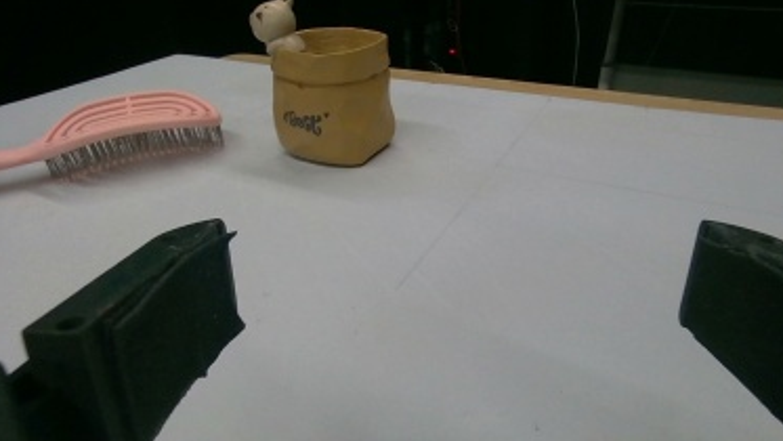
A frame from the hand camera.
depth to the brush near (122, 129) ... 31.3 cm
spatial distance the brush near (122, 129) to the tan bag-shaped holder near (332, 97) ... 15.4 cm
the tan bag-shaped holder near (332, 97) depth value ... 28.4 cm
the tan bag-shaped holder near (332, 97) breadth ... 7.7 cm
